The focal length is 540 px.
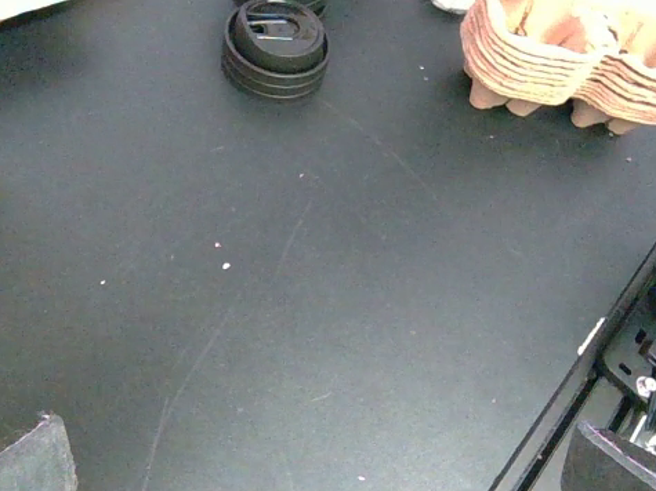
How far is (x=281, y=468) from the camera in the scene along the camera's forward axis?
312 millimetres

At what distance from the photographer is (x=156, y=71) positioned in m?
0.440

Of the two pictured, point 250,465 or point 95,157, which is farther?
point 95,157

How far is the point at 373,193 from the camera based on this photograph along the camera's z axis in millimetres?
431

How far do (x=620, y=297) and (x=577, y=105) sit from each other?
19.1 cm

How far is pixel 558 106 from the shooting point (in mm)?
543

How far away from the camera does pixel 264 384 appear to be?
0.335 metres

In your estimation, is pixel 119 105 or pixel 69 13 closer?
pixel 119 105

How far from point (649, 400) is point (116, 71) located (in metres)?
0.474

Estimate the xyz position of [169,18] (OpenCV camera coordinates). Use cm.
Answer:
(-13.8, -19.7, 47.3)

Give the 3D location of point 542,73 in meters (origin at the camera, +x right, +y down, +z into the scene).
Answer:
(0.174, -0.140, 0.447)

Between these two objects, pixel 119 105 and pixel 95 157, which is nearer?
pixel 95 157

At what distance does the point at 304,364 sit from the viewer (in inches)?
13.68

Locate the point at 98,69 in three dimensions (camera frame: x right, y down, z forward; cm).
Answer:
(-18.1, -13.9, 42.6)

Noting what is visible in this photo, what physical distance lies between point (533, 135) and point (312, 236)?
0.828ft

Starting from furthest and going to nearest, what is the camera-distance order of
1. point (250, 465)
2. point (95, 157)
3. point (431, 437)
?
point (95, 157) > point (431, 437) > point (250, 465)

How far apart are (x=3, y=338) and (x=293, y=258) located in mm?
188

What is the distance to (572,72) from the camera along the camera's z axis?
1.462 feet

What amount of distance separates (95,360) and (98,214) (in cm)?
10.3

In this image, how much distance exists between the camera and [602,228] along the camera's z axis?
1.560ft

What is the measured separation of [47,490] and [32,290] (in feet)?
0.919

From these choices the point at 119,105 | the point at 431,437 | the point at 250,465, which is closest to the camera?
the point at 250,465

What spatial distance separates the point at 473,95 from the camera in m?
0.505
